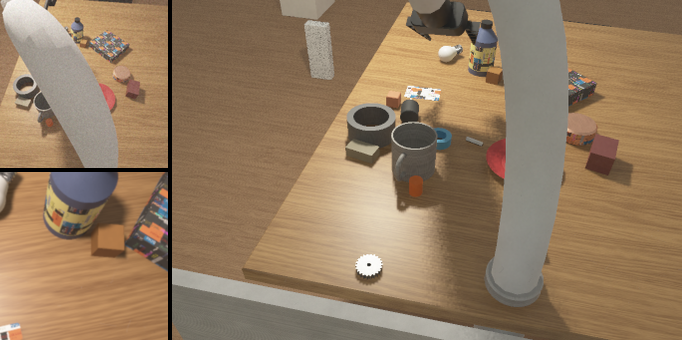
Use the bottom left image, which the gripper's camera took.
Q: the depth at the block at <107, 240>? A rough figure will do. Don't use digits.
A: twenty-nine centimetres
Q: What's the camera's distance to the bottle at <80, 182>? A rough figure will do. Don't use digits.
A: twenty-two centimetres
Q: From where the camera is, is pixel <22, 338> the more distant one compared to pixel <148, 291>?
A: no
Q: Checking: how far is the block at <107, 240> from the bottle at <80, 182>? A rough figure will do. Don't use digits.
A: ten centimetres
Q: Identify whichever of pixel <53, 221> and pixel <121, 189> lies farther from the camera.
A: pixel <121, 189>
